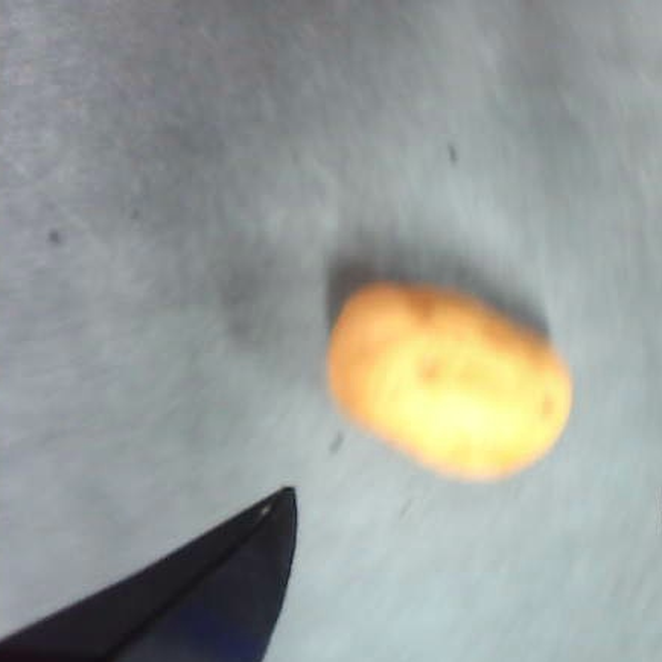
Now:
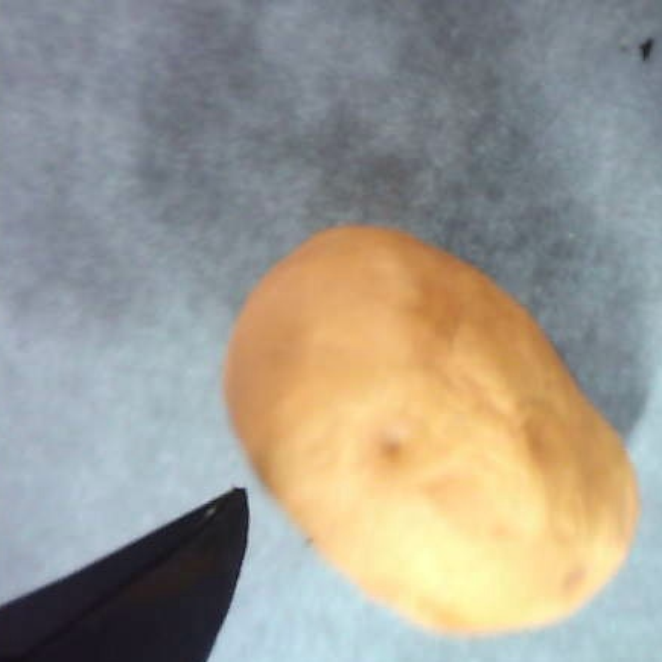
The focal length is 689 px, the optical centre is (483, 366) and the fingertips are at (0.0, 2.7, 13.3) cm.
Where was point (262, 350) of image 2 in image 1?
[347, 362]
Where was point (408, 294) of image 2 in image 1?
[405, 302]
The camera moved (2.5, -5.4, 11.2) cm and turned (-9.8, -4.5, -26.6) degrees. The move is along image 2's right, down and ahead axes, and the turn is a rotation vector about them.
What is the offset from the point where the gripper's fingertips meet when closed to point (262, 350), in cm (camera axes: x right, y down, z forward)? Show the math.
Same point in image 1: (347, 362)
Lens distortion: small
Without the rotation = (347, 362) rotated by (9.8, 4.5, 26.6) degrees = (442, 198)
Parallax in x = 442 - 262 = 180 px
Pixels from centre = 442 - 483 = -41 px
Depth = (focal length · move right - pixels from centre · move ahead) / parallax = (689 · 2.5 - (-41) · 11.2) / 180 = (1722.5 - (-459.2)) / 180 = 2181.7 / 180 = 12.1 cm
Right of the camera = (x - centre x) · depth / focal length = (262 - 483) · 12.1 / 689 = -3.9 cm
Down from the camera = (y - centre y) · depth / focal length = (350 - 366) · 12.1 / 689 = -0.3 cm
From the fingertips = (right, down, depth) - fingertips = (-3.9, -0.3, 12.1) - (0.0, 2.7, 13.3) = (-3.9, -3.0, -1.2) cm
Would closing now pinch that exact spot? no
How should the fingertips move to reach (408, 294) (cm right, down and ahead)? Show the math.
Same point in image 1: (405, 302)
Lens distortion: small
Without the rotation = (405, 302) rotated by (9.8, 4.5, 26.6) degrees = (521, 168)
Parallax in y = 168 - 294 = -126 px
Pixels from centre = 168 - 366 = -198 px
Depth = (focal length · move down - pixels from centre · move ahead) / parallax = (689 · (-5.4) - (-198) · 11.2) / (-126) = (-3720.6 - (-2217.6)) / (-126) = -1503 / (-126) = 11.9 cm
Right of the camera = (x - centre x) · depth / focal length = (408 - 483) · 11.9 / 689 = -1.3 cm
Down from the camera = (y - centre y) · depth / focal length = (294 - 366) · 11.9 / 689 = -1.2 cm
From the fingertips = (right, down, depth) - fingertips = (-1.3, -1.2, 11.9) - (0.0, 2.7, 13.3) = (-1.3, -3.9, -1.4) cm
Would closing now pinch that exact spot? no
